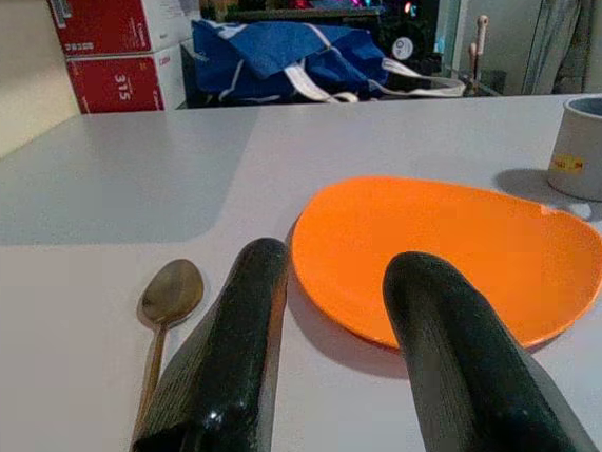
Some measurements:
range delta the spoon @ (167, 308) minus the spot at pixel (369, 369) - 2 inches
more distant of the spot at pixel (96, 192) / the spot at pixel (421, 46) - the spot at pixel (421, 46)
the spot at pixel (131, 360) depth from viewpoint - 10 inches
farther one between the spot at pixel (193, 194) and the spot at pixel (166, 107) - the spot at pixel (166, 107)
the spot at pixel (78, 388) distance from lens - 9 inches
